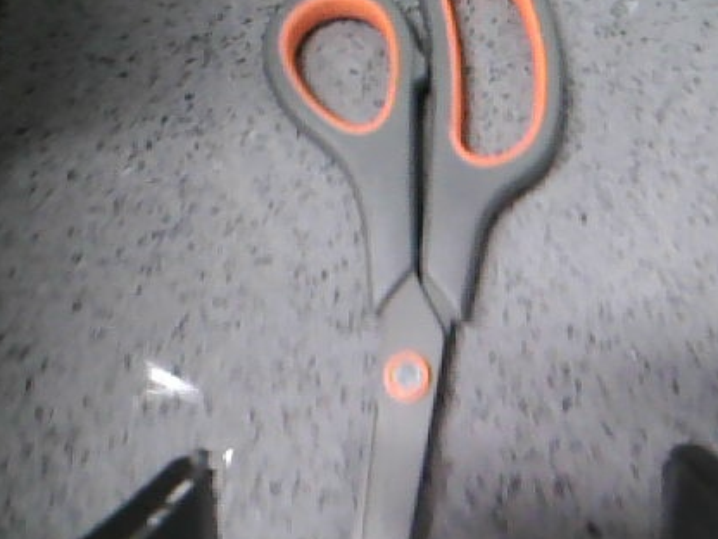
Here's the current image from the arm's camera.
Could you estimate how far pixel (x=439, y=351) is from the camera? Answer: The camera is 19.9 cm from pixel (x=439, y=351).
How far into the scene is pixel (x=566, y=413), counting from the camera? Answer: Roughly 19.8 cm.
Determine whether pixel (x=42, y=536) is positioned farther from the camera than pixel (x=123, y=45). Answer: Nope.
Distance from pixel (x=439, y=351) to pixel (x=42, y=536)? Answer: 10.1 cm
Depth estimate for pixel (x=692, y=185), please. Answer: About 21.4 cm from the camera.
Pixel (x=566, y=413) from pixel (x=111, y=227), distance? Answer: Around 12.6 cm, point to point.
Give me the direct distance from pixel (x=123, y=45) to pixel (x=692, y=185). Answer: Best guess: 16.1 cm.
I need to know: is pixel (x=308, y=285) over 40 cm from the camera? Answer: Nope.
